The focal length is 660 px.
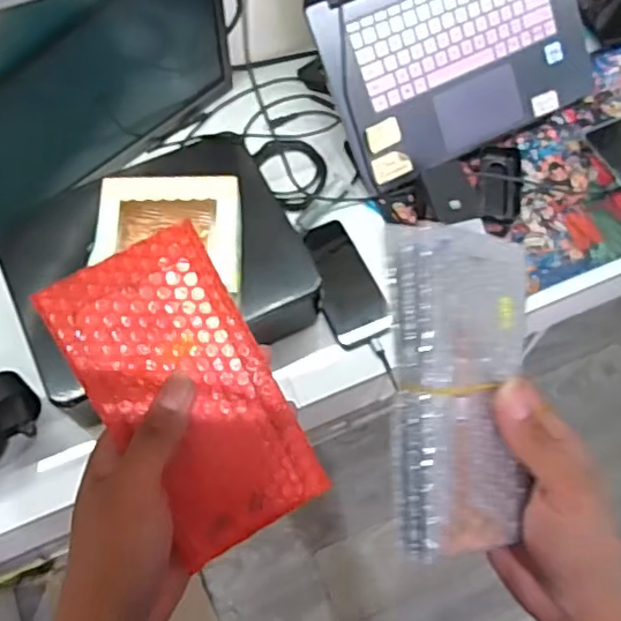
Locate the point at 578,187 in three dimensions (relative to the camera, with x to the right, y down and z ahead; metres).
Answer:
(0.338, -0.155, 0.836)

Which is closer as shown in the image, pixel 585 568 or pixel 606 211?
pixel 585 568

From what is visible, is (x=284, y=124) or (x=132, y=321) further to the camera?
(x=284, y=124)

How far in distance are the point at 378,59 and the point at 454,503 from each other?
0.591m

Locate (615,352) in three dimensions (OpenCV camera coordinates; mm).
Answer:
(720, 99, 1563)

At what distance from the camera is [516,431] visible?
0.349m

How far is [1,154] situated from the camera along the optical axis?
730mm

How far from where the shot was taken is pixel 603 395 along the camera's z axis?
1501mm

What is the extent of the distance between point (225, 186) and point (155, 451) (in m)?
0.395

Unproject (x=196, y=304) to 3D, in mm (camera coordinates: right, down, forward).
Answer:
(-62, -3, 362)

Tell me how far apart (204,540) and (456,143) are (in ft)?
2.084

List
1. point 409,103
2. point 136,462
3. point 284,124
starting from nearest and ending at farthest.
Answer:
1. point 136,462
2. point 409,103
3. point 284,124

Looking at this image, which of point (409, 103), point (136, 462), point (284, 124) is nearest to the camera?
point (136, 462)

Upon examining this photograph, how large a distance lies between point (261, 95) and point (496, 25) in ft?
1.019

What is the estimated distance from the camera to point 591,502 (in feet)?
1.145

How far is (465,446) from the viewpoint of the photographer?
0.341 m

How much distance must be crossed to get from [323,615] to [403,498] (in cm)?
110.9

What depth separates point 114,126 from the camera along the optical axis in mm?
856

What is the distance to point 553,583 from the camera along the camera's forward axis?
35.2cm

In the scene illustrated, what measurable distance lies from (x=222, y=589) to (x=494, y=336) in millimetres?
1141

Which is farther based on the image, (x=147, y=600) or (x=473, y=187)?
(x=473, y=187)

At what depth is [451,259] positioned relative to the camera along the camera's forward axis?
1.126 feet

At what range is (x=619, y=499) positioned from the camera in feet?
4.745
